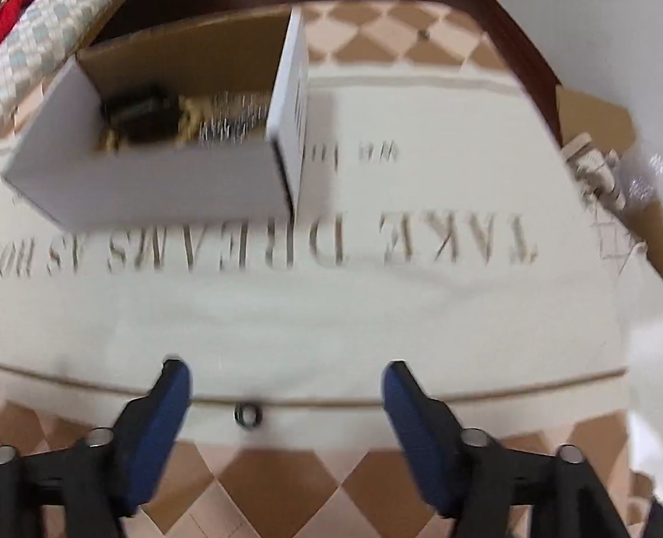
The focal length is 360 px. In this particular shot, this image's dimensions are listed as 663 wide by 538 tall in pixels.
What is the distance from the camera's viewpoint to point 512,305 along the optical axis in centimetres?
17.9

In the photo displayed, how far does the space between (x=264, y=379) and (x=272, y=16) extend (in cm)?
22.0

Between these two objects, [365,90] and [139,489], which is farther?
[365,90]

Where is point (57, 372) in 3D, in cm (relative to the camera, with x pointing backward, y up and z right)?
(-16.6, -6.5, -16.7)

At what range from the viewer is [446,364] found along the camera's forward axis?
0.169 meters

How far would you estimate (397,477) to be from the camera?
14.8cm

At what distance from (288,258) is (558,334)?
0.531ft

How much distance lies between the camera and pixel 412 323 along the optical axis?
17.7 cm

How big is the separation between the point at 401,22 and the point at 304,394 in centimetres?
33.7

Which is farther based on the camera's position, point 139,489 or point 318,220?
point 318,220

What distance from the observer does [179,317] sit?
0.180m

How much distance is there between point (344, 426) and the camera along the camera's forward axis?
15.8 centimetres

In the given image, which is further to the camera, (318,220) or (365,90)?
(365,90)

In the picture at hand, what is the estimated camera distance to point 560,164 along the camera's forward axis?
0.715 ft

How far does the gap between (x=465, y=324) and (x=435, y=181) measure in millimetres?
89

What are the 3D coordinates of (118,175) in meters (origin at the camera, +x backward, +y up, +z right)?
(-0.154, 0.049, -0.108)

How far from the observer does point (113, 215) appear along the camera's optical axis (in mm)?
189
